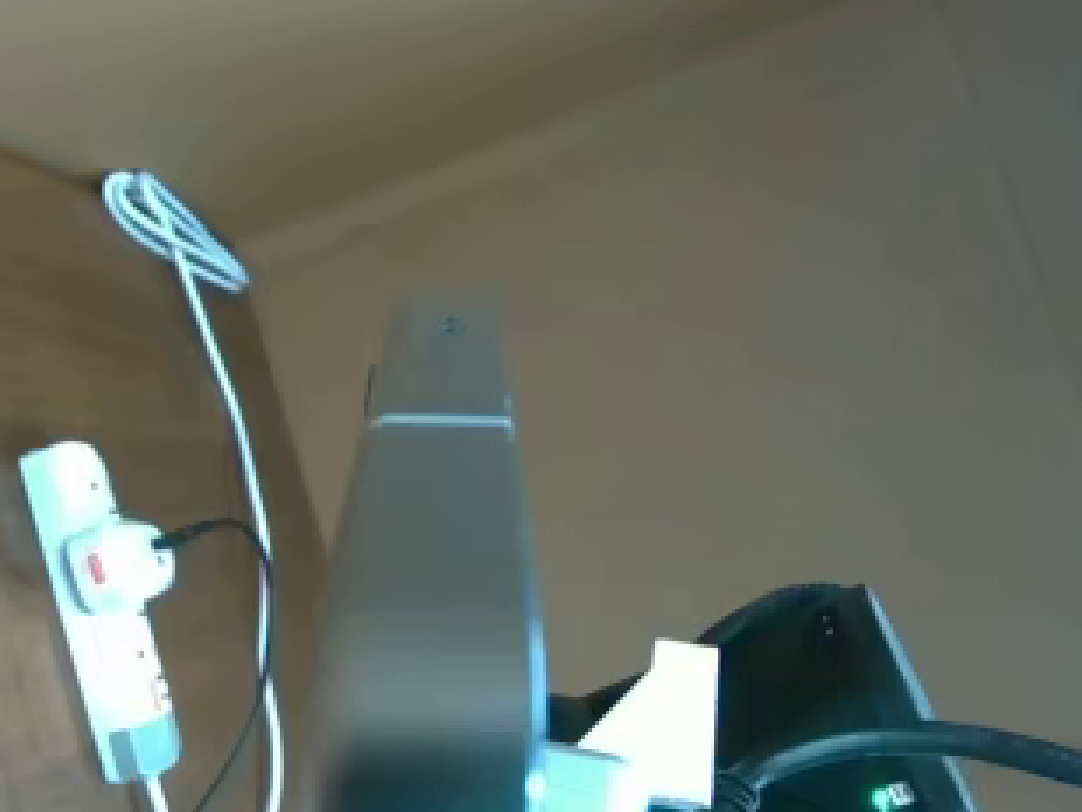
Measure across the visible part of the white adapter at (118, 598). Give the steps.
Actual size ≈ 20.2 cm
Endpoints: (75, 443), (166, 766)
Apparent size = √((166 − 75)² + (766 − 443)²) = 336 px
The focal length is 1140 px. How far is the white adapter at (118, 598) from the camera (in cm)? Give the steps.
Depth = focal length × actual size / apparent size = 1140 × 20.2 / 336 = 68.5 cm
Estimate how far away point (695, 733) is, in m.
0.174
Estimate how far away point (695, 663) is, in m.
0.184
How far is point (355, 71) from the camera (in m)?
0.799
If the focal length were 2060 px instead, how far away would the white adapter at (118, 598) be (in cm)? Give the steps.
Depth = focal length × actual size / apparent size = 2060 × 20.2 / 336 = 123.8 cm
